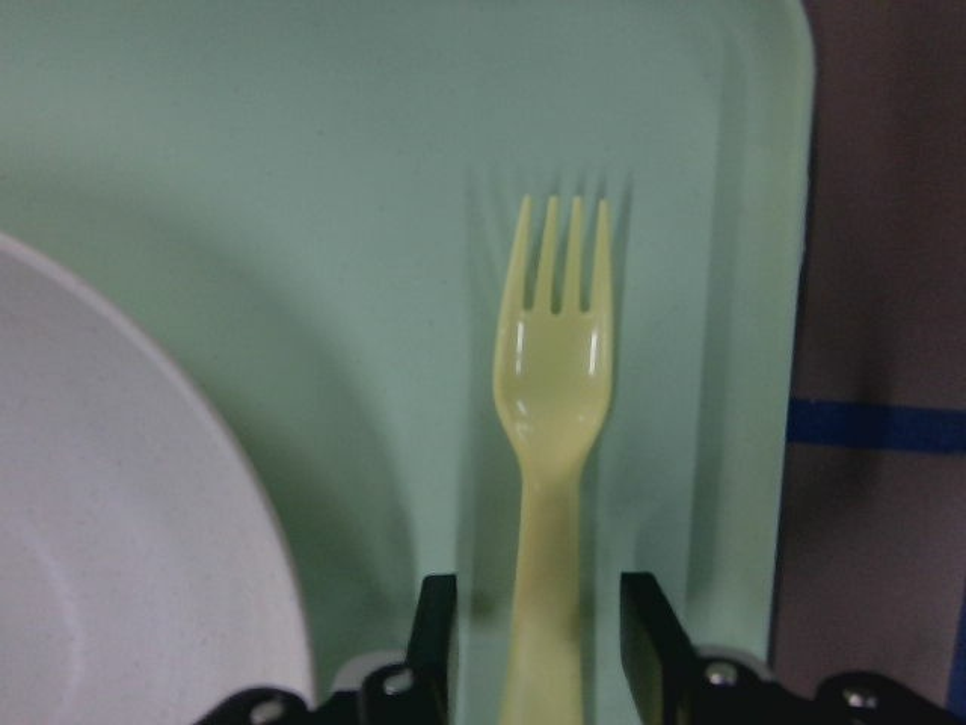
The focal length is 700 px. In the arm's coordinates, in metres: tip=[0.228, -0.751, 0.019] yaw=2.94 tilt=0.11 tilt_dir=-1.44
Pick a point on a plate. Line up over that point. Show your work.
Plate: pixel (148, 600)
Spot straight below the gripper: (538, 617)
Error right in the image ~ -0.093 m
Error up in the image ~ 0.004 m
Image right, in the arm's axes = (cos(yaw), sin(yaw)) = (cos(2.94), sin(2.94)) = (-0.980, 0.200)
Image up, in the arm's axes = (-sin(yaw), cos(yaw)) = (-0.200, -0.980)
Move = error right * image right + error up * image up = -0.093 * (-0.980, 0.200) + 0.004 * (-0.200, -0.980) = (0.090, -0.023) m
Goal = tip + move = (0.228, -0.751) + (0.090, -0.023) = (0.318, -0.774) m
Length of the move = sqrt(0.090**2 + (-0.023)**2) = 0.093 m
Lined up before moving (within 0.02 m)? 0.093 >= 0.02, so no
